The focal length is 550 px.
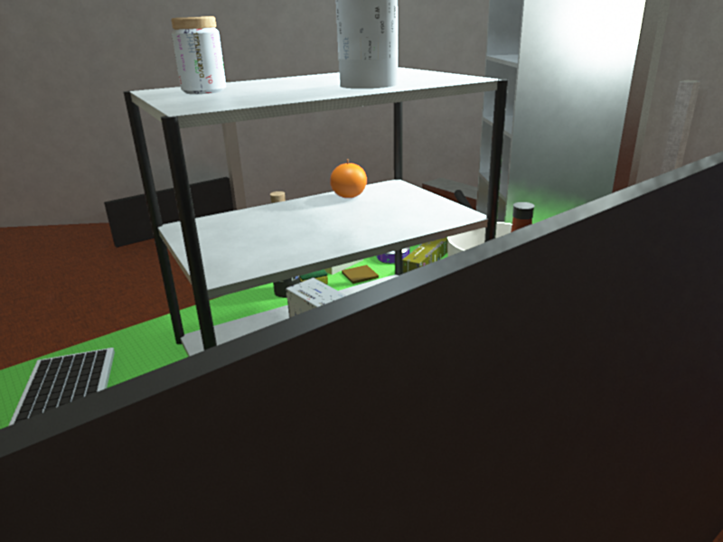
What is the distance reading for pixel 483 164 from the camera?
1.489 m

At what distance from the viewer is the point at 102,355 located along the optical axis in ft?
3.260

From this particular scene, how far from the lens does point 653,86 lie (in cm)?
252.0

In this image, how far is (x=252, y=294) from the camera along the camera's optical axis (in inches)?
48.48

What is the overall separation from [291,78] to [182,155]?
0.391 metres

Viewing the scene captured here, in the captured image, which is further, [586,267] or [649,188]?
[649,188]

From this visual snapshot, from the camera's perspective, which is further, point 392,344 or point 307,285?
point 307,285

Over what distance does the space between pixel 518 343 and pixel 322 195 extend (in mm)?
700

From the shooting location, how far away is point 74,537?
0.255 meters

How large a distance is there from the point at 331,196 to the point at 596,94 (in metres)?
0.629

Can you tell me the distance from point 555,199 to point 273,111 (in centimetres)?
82.9

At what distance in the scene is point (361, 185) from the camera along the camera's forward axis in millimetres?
1035

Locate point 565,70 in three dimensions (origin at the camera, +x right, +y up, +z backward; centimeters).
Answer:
(43.4, 42.9, -116.2)

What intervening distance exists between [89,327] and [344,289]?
5.428 feet

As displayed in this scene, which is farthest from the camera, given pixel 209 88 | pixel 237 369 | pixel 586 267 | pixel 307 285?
pixel 307 285

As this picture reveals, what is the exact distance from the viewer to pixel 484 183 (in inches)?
59.55

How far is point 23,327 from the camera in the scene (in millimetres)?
2394

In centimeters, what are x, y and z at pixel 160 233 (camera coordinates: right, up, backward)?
(-34.7, 6.5, -94.0)

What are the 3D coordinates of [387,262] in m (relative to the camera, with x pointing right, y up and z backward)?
(0.064, 0.021, -1.348)

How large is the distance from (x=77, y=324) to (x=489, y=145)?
1936 mm

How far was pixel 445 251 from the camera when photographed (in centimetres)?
138.7

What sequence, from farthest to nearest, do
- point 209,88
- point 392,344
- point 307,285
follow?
point 307,285 > point 209,88 > point 392,344

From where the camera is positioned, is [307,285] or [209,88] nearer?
[209,88]
